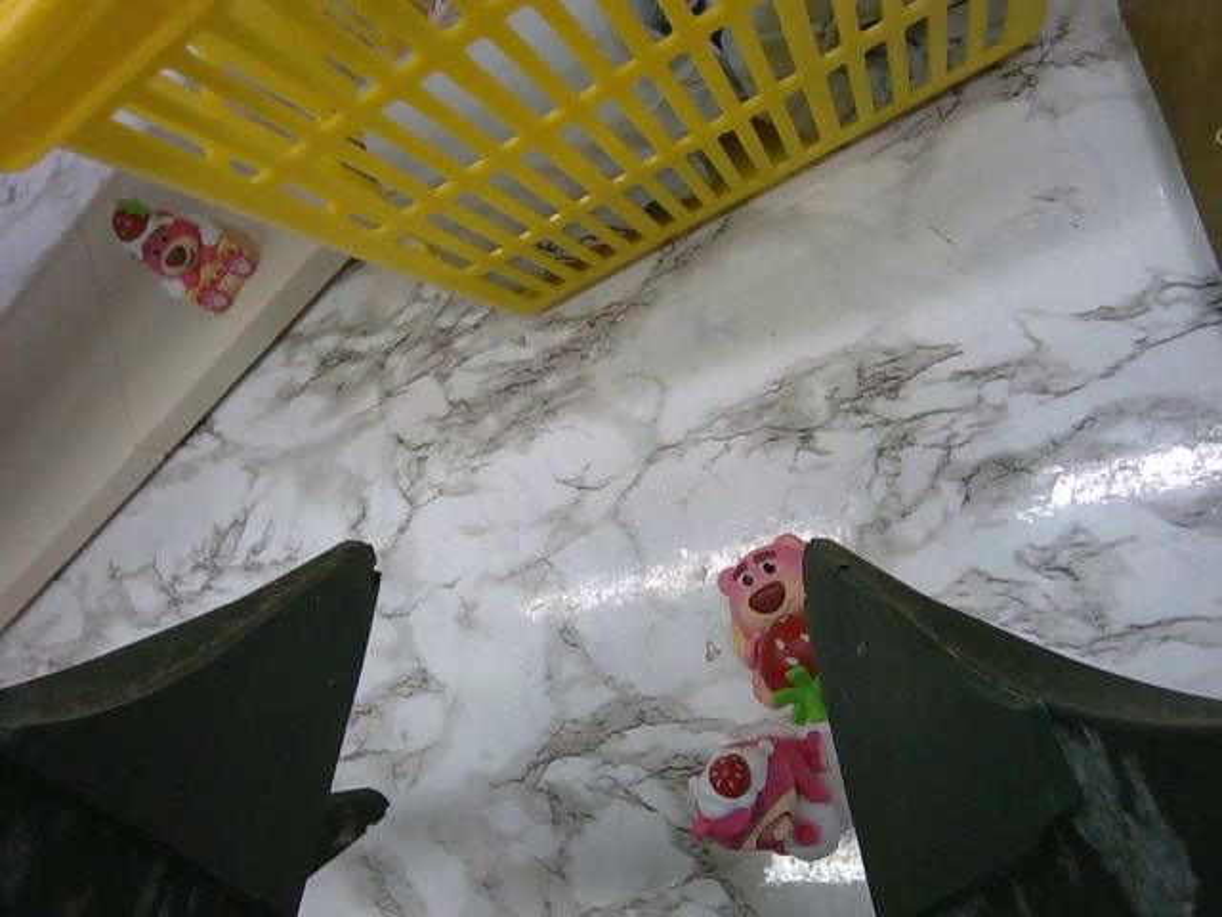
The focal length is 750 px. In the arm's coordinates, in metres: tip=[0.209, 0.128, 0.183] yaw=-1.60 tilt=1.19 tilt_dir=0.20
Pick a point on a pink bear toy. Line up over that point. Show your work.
Pink bear toy: at (766, 593)
Going straight down, the gripper lands at: (787, 602)
Offset right in the image ≈ -0.007 m
Offset up in the image ≈ 0.004 m
Image right, in the arm's axes = (cos(yaw), sin(yaw)) = (cos(-1.60), sin(-1.60)) = (-0.029, -1.000)
Image up, in the arm's axes = (-sin(yaw), cos(yaw)) = (1.000, -0.029)
Move = offset right × image right + offset up × image up = -0.007 × (-0.029, -1.000) + 0.004 × (1.000, -0.029) = (0.004, 0.007) m
New position = tip + move = (0.209, 0.128) + (0.004, 0.007) = (0.213, 0.135) m
Distance to move = √(0.004² + 0.007²) = 0.008 m
Lined up before moving (within 0.02 m)? 0.008 < 0.02, so yes
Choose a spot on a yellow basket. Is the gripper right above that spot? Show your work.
Yellow basket: at (503, 151)
Going straight down, the gripper lands at: (787, 602)
Offset right in the image ≈ -0.062 m
Offset up in the image ≈ 0.149 m
Image right, in the arm's axes = (cos(yaw), sin(yaw)) = (cos(-1.60), sin(-1.60)) = (-0.029, -1.000)
Image up, in the arm's axes = (-sin(yaw), cos(yaw)) = (1.000, -0.029)
Move = offset right × image right + offset up × image up = -0.062 × (-0.029, -1.000) + 0.149 × (1.000, -0.029) = (0.151, 0.058) m
New position = tip + move = (0.209, 0.128) + (0.151, 0.058) = (0.360, 0.186) m
Distance to move = √(0.151² + 0.058²) = 0.162 m
Lined up (within 0.02 m)? 0.162 ≥ 0.02, so no
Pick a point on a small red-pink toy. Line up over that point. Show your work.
Small red-pink toy: at (205, 258)
Going straight down, the gripper lands at: (787, 602)
Offset right in the image ≈ -0.333 m
Offset up in the image ≈ 0.215 m
Image right, in the arm's axes = (cos(yaw), sin(yaw)) = (cos(-1.60), sin(-1.60)) = (-0.029, -1.000)
Image up, in the arm's axes = (-sin(yaw), cos(yaw)) = (1.000, -0.029)
Move = offset right × image right + offset up × image up = -0.333 × (-0.029, -1.000) + 0.215 × (1.000, -0.029) = (0.225, 0.327) m
New position = tip + move = (0.209, 0.128) + (0.225, 0.327) = (0.434, 0.455) m
Distance to move = √(0.225² + 0.327²) = 0.397 m
Lined up before moving (within 0.02 m)? 0.397 ≥ 0.02, so no
